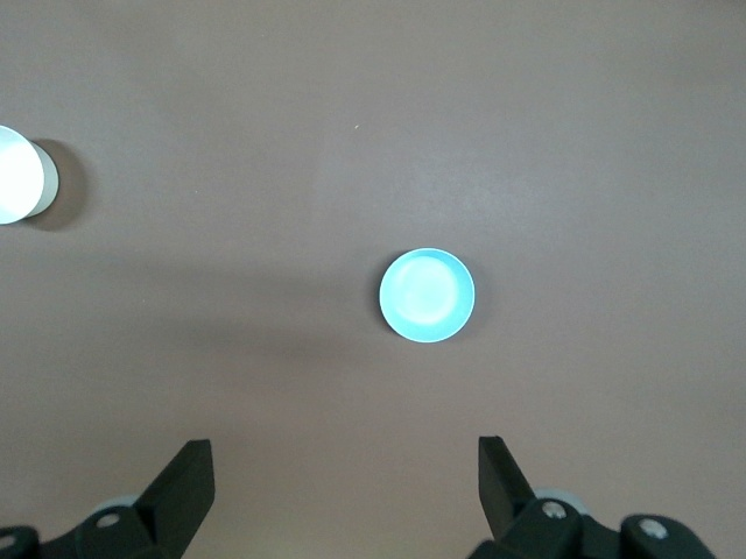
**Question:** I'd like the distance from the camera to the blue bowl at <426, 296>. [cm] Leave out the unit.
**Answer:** 60.7

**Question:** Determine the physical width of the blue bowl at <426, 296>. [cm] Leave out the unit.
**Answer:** 12.1

